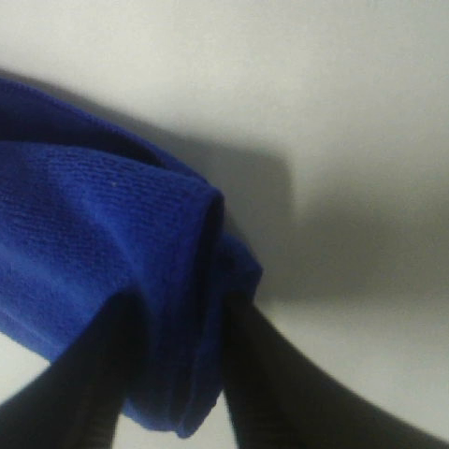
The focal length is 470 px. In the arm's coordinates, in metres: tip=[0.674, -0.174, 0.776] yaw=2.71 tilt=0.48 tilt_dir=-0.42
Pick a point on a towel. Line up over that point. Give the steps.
Towel: at (12, 206)
Where the gripper would land: (172, 330)
Error right in the picture ≈ -0.038 m
Error up in the picture ≈ 0.031 m
Picture right, in the arm's axes = (cos(yaw), sin(yaw)) = (cos(2.71), sin(2.71)) = (-0.908, 0.418)
Picture up, in the arm's axes = (-sin(yaw), cos(yaw)) = (-0.418, -0.908)
Move = error right × picture right + error up × picture up = -0.038 × (-0.908, 0.418) + 0.031 × (-0.418, -0.908) = (0.022, -0.044) m
New position = tip + move = (0.674, -0.174) + (0.022, -0.044) = (0.696, -0.218) m
Length of the move = √(0.022² + (-0.044)²) = 0.049 m
Lined up to begin with (within 0.02 m)? 0.049 ≥ 0.02, so no
